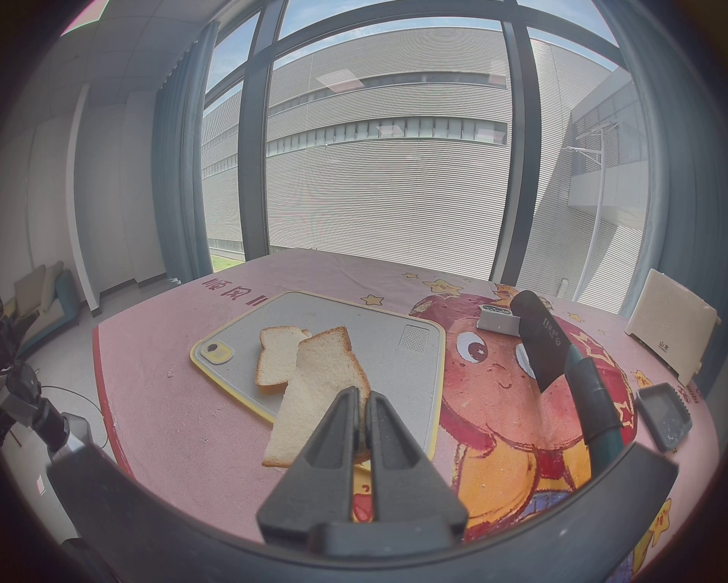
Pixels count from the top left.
Depth of the small white block from the viewer in inches? Use a full sentence. The distance from the camera to the small white block is 9.6 inches.
Estimate depth: the surface at (234, 299). Use inches. Use a full sentence. The z-distance from the camera to the surface at (234, 299) is 11.8 inches.
At which pixel can you see a bread slice, and how far away, in inches? (315, 390), 3.7 inches
